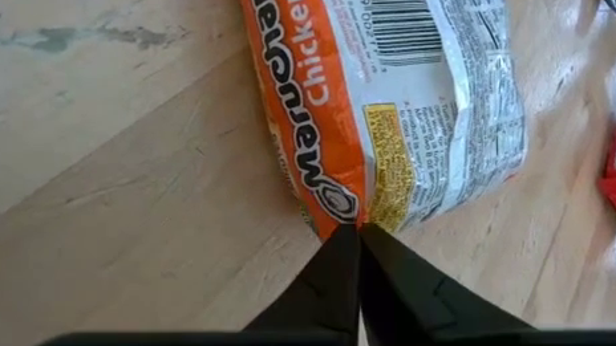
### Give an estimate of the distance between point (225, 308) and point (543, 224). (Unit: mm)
201

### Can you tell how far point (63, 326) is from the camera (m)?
0.089

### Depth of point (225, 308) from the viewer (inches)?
4.5

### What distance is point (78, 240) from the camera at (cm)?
9.2

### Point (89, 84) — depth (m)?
0.094

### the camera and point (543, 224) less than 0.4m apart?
yes

